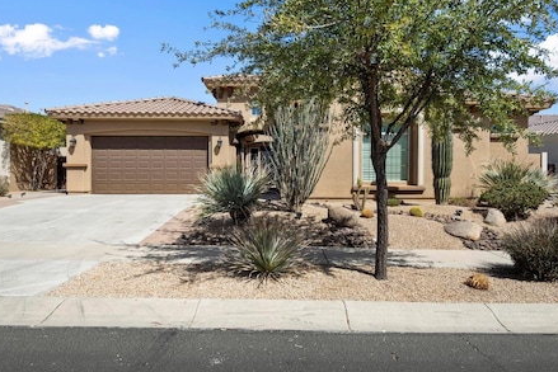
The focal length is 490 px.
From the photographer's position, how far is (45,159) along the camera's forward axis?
23802 mm

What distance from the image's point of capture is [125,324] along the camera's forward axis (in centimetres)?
555

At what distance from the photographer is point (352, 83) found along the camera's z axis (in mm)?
7094

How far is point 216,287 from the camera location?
676cm

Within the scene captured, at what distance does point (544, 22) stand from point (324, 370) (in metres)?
4.98

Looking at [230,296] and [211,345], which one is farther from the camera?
[230,296]

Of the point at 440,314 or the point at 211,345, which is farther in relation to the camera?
the point at 440,314

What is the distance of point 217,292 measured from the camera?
655 centimetres

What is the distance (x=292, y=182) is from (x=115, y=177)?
32.6 feet

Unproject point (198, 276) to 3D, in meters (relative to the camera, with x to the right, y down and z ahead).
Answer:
(-1.20, 1.35, 7.35)

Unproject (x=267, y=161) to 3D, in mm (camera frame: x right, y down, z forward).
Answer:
(-330, -706, 14138)

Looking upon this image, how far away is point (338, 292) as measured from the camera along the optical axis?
21.5 feet

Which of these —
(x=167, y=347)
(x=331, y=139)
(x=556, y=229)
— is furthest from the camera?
(x=331, y=139)

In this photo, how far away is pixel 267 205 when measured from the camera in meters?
13.8

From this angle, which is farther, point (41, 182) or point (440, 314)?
point (41, 182)

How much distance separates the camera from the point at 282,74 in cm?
650

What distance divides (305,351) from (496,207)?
10523 mm

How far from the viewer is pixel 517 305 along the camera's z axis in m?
6.09

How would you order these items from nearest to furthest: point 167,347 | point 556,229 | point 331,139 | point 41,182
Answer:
point 167,347 < point 556,229 < point 331,139 < point 41,182

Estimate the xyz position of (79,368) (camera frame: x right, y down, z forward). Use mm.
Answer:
(-1748, 1603, 4324)

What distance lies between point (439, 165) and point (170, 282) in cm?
1163

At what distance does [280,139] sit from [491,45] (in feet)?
24.8

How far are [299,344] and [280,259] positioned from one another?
2.22 metres
